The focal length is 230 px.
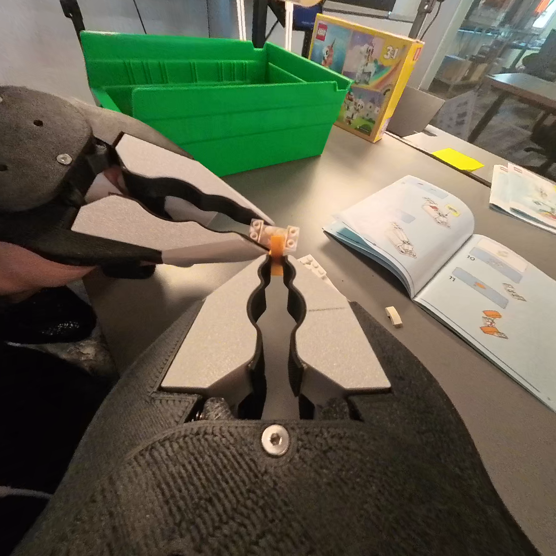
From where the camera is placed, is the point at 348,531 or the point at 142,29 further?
the point at 142,29

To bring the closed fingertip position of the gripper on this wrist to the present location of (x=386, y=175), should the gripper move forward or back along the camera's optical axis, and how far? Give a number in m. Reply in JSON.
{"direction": "forward", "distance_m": 0.231}

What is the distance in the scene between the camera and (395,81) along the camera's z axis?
1.259ft

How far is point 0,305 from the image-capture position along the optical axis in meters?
0.17

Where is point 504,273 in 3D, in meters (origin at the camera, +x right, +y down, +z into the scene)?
(0.256, -0.005, 0.264)

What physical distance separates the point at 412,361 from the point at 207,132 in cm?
28.8

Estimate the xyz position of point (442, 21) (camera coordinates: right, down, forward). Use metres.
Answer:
(2.475, -3.869, 3.520)

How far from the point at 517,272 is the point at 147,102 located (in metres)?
0.42

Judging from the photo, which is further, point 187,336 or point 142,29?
point 142,29

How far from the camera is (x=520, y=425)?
171 millimetres

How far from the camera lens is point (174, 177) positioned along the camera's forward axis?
0.14 m

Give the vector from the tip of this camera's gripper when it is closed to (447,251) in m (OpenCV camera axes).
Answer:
(0.194, -0.017, 0.113)

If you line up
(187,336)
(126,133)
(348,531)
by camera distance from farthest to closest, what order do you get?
(126,133), (187,336), (348,531)

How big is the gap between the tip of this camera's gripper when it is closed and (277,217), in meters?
0.14

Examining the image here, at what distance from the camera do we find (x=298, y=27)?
130.9 cm

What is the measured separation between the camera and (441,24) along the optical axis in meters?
3.54

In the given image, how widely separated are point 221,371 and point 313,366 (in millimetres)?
27

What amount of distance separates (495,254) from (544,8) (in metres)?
6.45

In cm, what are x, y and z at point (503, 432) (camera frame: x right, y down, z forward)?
(16.1, 11.0, 16.7)

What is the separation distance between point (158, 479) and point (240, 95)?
0.31 meters

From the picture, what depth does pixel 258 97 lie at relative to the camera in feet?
0.84

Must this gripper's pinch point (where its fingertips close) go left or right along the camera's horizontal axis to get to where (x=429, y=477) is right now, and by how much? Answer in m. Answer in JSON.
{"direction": "right", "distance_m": 0.029}

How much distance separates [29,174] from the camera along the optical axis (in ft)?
0.35

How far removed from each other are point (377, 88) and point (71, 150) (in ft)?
1.57

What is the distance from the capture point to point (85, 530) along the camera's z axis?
0.04 meters

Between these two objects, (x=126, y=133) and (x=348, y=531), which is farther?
(x=126, y=133)

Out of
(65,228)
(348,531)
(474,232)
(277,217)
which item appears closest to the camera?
(348,531)
